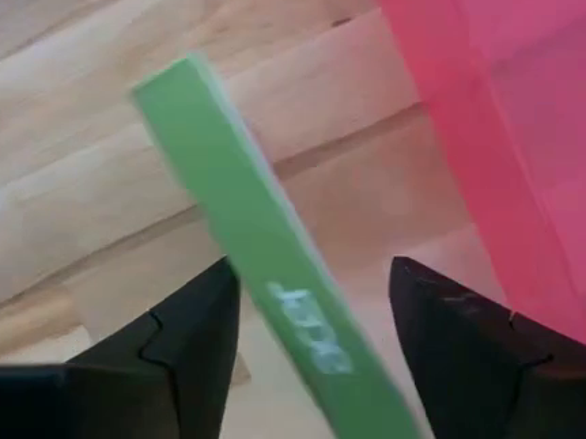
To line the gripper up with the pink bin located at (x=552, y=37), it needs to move 9.4 cm right.
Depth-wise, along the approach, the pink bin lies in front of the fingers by 7.9 cm.
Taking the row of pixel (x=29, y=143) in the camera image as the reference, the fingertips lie below it.
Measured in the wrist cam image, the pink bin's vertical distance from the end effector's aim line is 5.6 cm up.
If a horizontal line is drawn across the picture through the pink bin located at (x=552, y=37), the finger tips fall below it.
